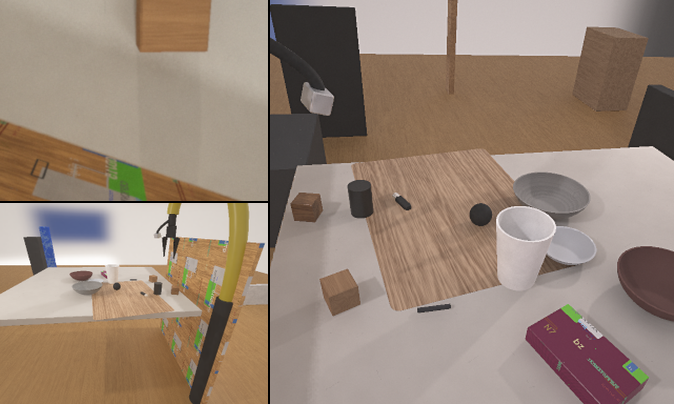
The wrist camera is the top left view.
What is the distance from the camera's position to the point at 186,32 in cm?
22.8

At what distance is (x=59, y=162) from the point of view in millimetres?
600

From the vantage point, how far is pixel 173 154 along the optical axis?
292mm

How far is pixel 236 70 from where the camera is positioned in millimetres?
277
